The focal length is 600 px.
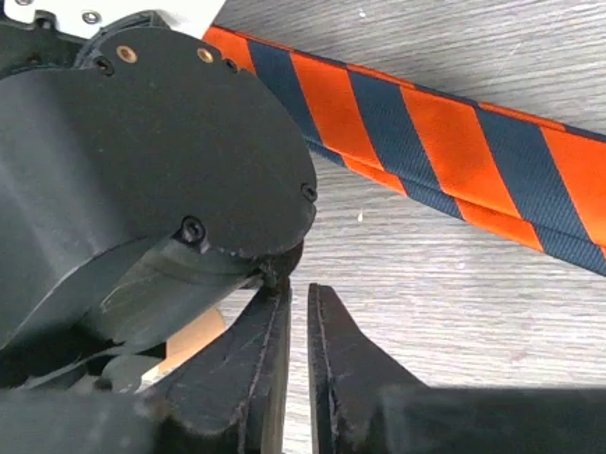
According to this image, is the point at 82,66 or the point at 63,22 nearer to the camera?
the point at 82,66

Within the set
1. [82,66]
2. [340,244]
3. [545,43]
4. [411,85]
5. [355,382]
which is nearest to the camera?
[355,382]

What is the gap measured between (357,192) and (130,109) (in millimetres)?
168

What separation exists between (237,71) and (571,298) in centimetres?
15.9

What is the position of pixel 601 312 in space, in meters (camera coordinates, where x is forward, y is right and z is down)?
(0.220, 0.110, 0.032)

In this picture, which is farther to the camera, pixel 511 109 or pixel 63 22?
pixel 511 109

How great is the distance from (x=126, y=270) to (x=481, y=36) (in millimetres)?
171

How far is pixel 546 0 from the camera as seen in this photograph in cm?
21.1

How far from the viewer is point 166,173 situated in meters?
0.108

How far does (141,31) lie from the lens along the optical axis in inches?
4.78

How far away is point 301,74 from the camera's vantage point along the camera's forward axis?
0.258 meters

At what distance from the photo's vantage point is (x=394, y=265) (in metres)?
0.264

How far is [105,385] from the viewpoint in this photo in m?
0.153

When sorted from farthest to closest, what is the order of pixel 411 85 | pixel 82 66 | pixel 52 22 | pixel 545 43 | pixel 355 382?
pixel 411 85
pixel 545 43
pixel 52 22
pixel 82 66
pixel 355 382

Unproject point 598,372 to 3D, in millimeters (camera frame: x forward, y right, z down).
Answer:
(225, 112, 55)

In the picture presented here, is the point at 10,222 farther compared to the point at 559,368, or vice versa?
the point at 559,368

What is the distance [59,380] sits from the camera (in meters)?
0.133

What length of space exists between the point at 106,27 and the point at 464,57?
0.428 ft

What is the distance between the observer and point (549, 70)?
214 millimetres

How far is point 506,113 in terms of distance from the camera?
218mm

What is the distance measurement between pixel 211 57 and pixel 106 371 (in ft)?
0.260

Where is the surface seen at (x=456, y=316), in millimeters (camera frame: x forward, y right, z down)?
(253, 65, 38)

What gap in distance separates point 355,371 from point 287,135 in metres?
0.063
